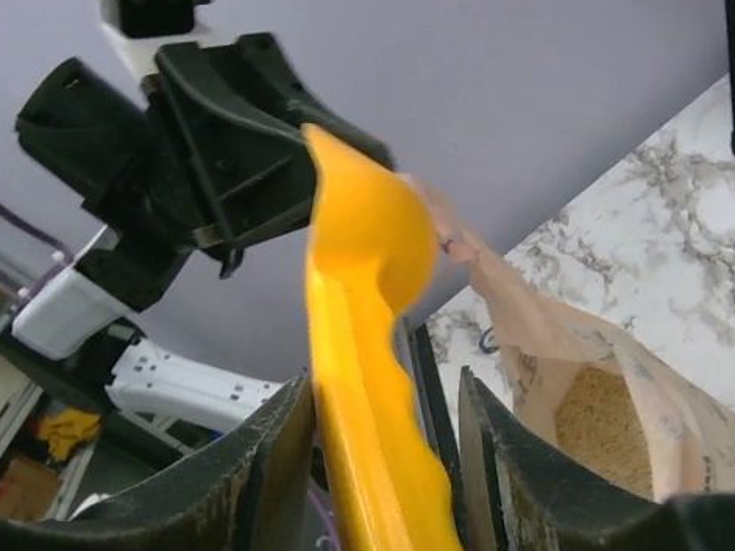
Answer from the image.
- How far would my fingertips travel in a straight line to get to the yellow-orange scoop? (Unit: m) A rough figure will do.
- About 0.05 m.
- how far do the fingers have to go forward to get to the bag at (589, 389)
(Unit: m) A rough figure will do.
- About 0.17 m.
